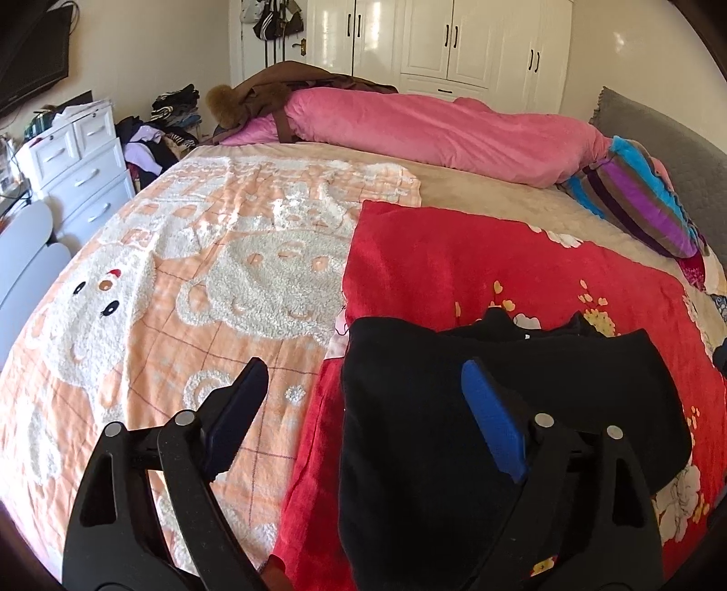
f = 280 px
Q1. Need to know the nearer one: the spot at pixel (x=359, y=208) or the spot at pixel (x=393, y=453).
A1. Closer: the spot at pixel (x=393, y=453)

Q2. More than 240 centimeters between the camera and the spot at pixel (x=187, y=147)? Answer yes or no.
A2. no

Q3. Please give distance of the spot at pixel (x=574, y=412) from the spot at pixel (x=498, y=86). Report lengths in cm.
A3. That's roughly 267.5 centimeters.

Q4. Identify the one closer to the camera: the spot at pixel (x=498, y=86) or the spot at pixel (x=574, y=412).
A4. It looks like the spot at pixel (x=574, y=412) is nearer.

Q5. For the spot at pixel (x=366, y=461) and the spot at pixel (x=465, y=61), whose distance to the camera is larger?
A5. The spot at pixel (x=465, y=61), it's more distant.

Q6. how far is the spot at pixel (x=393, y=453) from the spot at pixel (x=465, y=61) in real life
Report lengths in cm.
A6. Best guess: 266.0 centimeters.

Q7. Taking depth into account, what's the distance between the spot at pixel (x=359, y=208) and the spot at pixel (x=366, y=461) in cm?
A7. Around 37.3 centimeters, point to point.

